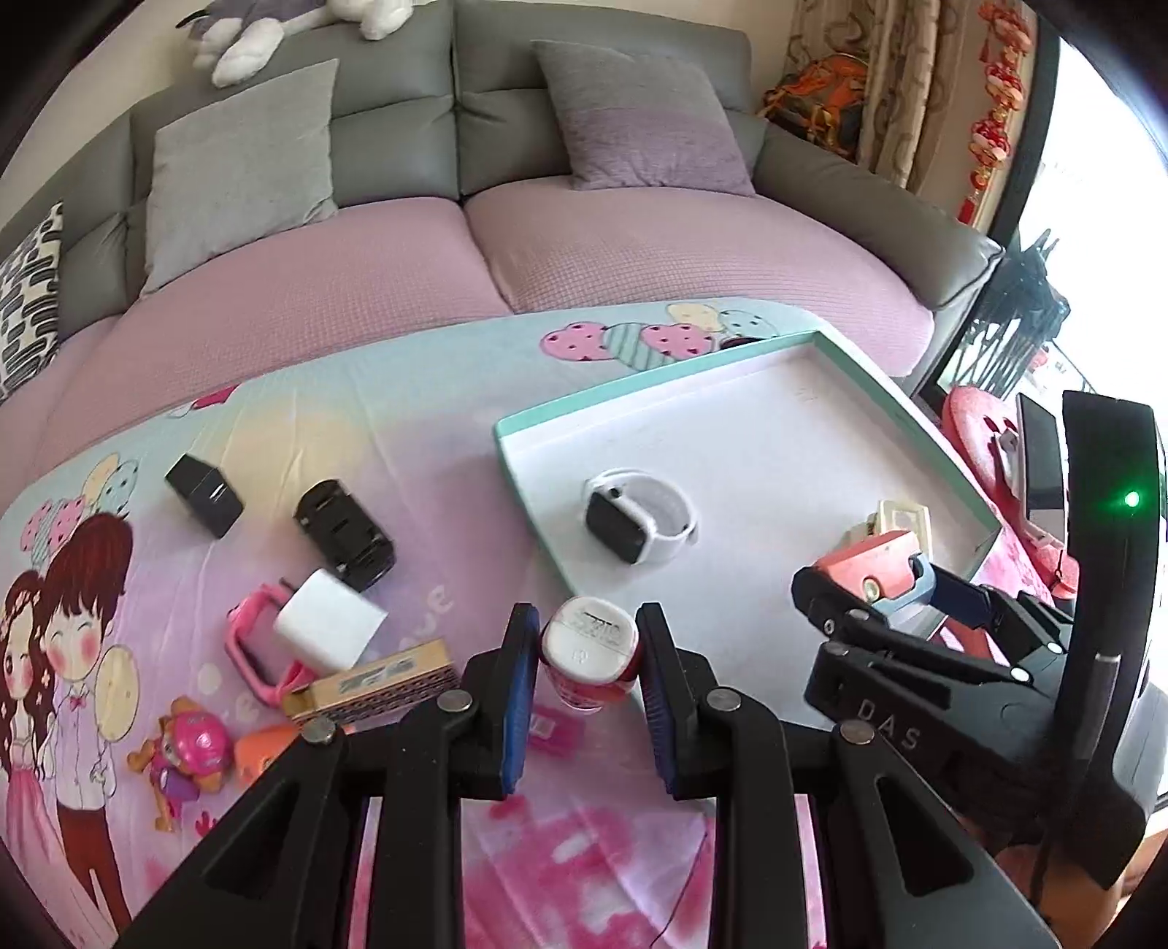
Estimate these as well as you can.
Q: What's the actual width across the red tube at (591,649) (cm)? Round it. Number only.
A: 2
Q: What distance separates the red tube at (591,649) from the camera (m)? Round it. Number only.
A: 0.10
